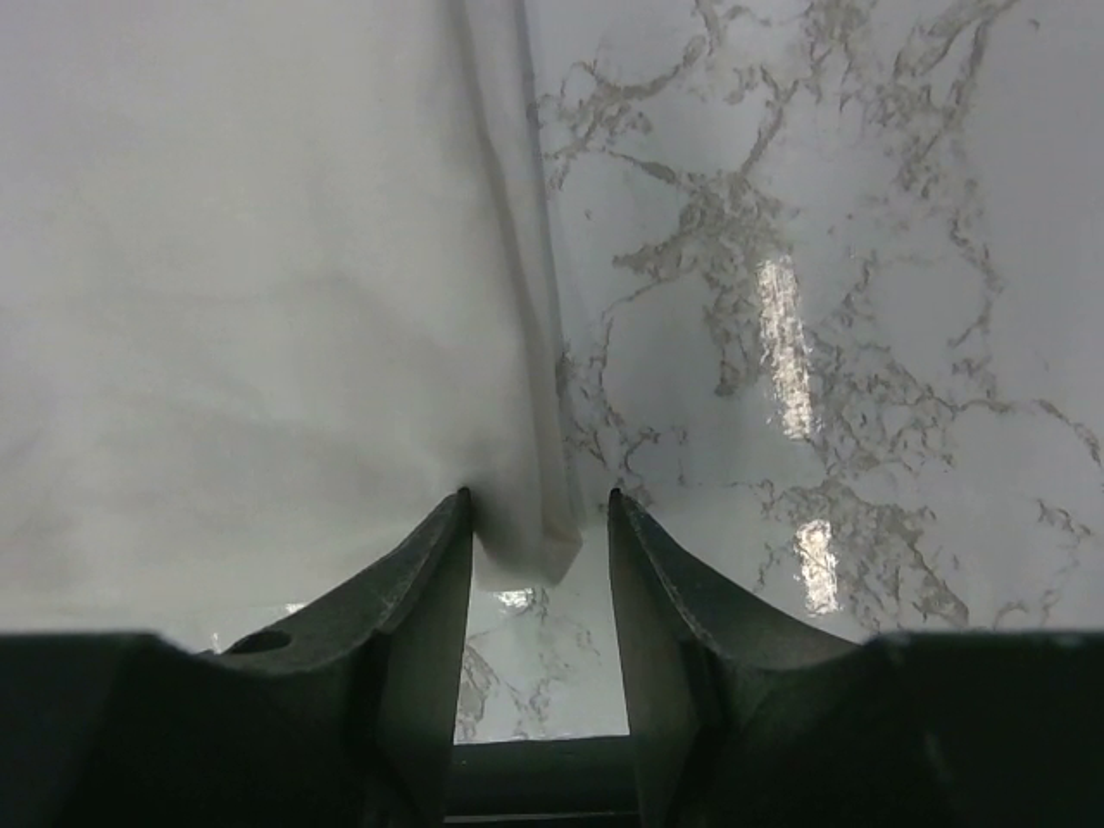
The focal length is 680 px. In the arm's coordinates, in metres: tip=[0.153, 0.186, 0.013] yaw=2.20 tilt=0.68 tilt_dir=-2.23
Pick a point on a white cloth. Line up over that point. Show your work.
White cloth: pixel (278, 319)
Where the gripper would land: (542, 505)
Error right in the image ≈ -0.062 m
Error up in the image ≈ 0.041 m
Image right, in the arm's axes = (cos(yaw), sin(yaw)) = (cos(2.20), sin(2.20)) = (-0.589, 0.808)
Image up, in the arm's axes = (-sin(yaw), cos(yaw)) = (-0.808, -0.589)
Move = error right * image right + error up * image up = -0.062 * (-0.589, 0.808) + 0.041 * (-0.808, -0.589) = (0.003, -0.074) m
Goal = tip + move = (0.153, 0.186) + (0.003, -0.074) = (0.156, 0.112) m
Distance to move = sqrt(0.003^2 + (-0.074)^2) = 0.074 m
Lined up already (within 0.02 m)? 0.074 >= 0.02, so no
